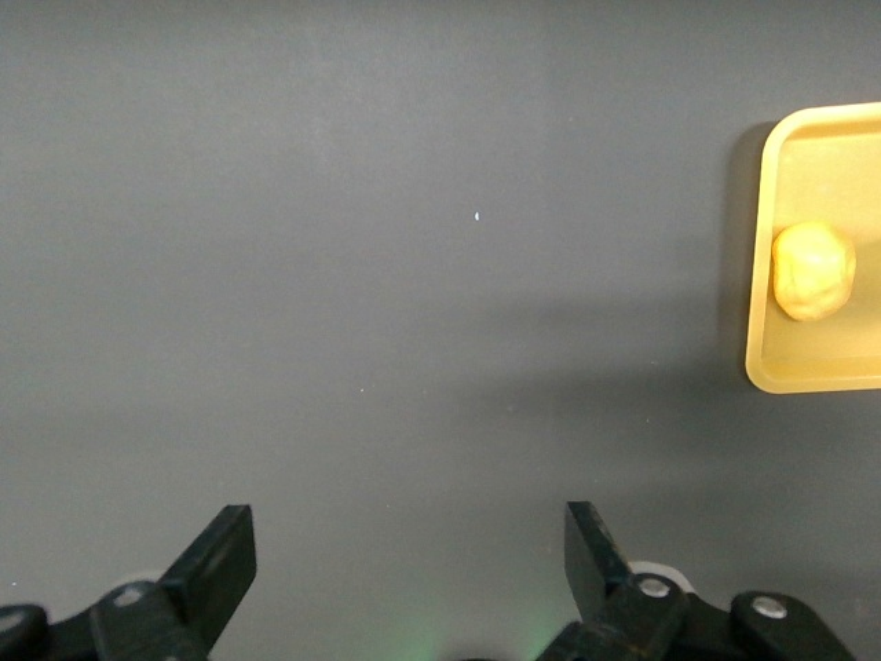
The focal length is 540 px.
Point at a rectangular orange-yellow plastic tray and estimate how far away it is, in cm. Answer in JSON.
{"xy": [821, 159], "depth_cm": 48.6}
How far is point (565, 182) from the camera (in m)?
0.506
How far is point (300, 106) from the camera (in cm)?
49.9
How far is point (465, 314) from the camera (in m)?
0.545
